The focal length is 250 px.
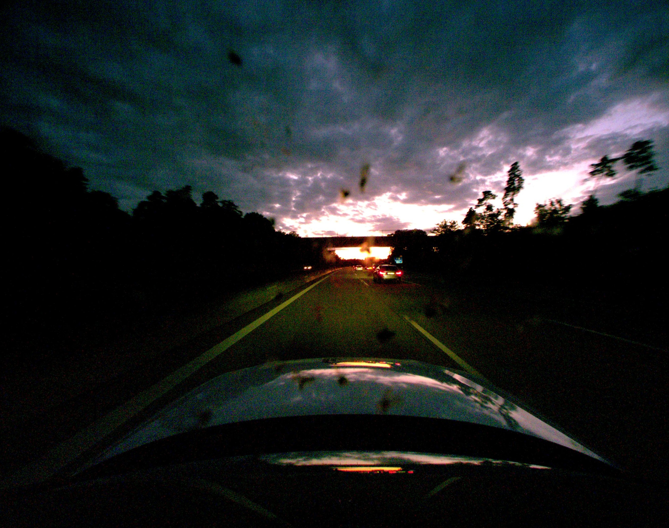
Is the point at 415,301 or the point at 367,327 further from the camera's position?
the point at 415,301

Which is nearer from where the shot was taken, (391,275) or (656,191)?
(391,275)

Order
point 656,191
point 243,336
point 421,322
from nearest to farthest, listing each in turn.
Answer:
1. point 243,336
2. point 421,322
3. point 656,191

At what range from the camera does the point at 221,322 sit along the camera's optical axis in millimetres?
6371

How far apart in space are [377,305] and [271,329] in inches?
171

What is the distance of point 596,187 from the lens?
6611 centimetres

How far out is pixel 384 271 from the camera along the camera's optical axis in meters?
18.3

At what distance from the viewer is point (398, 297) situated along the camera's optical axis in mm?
10949

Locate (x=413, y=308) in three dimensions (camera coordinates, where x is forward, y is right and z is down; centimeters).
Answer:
(826, 246, 149)

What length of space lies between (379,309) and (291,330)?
339 centimetres

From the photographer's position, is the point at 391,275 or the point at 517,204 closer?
the point at 391,275

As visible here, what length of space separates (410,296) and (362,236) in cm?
3310

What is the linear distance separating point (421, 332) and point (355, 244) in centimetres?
4028

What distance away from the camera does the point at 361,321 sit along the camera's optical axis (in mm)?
6455

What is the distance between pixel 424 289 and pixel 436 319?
8.33 metres

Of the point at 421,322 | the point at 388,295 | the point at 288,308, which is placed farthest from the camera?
the point at 388,295

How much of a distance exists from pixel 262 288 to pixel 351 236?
113 ft

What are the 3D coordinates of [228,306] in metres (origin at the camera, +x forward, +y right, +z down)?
(7.19, -3.18, 1.24)

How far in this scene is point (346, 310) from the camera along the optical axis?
26.7 ft

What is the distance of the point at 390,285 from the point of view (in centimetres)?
1728

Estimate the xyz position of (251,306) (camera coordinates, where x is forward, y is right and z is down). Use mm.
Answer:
(8542, -2980, 1498)

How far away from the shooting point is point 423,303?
371 inches

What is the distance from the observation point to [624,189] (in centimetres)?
4418
